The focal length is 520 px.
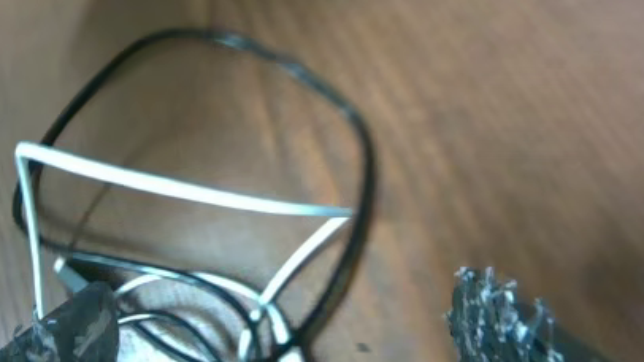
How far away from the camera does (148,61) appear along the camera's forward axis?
25.0 centimetres

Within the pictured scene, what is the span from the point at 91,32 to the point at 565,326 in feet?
0.843

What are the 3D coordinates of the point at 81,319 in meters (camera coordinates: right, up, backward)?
(-0.039, -0.023, -0.082)

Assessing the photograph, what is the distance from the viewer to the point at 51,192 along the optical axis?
9.38 inches

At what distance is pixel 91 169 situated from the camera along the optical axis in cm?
23.9

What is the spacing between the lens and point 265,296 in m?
0.220

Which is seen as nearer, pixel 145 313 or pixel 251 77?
pixel 145 313

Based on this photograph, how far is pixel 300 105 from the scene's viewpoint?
23.9 cm

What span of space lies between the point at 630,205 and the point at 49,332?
0.219m

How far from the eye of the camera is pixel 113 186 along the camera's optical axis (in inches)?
9.31

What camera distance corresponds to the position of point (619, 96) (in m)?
0.229

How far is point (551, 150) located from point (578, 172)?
0.044ft

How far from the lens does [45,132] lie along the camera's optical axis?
246 millimetres

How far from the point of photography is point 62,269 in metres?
0.229

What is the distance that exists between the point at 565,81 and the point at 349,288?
13.0 centimetres

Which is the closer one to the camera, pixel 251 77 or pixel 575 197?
pixel 575 197

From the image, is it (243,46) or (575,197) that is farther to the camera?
(243,46)

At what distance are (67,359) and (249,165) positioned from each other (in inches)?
6.35

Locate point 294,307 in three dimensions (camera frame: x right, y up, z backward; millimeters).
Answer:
(-12, -52, -219)

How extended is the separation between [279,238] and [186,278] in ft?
0.146

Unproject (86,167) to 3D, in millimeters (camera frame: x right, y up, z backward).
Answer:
(-114, 6, -240)
